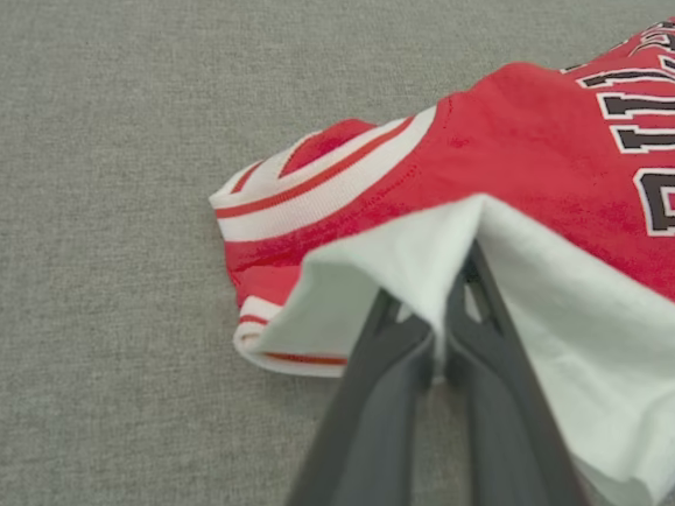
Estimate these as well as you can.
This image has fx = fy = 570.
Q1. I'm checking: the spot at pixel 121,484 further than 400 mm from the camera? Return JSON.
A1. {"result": false}

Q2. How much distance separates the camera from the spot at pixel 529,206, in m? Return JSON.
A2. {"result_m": 0.188}

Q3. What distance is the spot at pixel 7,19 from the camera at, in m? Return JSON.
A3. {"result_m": 0.275}

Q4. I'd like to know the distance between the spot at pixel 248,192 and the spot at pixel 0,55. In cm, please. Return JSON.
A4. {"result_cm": 14.4}

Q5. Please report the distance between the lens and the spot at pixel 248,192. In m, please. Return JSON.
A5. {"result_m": 0.204}

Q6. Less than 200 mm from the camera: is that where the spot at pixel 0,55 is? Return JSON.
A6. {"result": false}

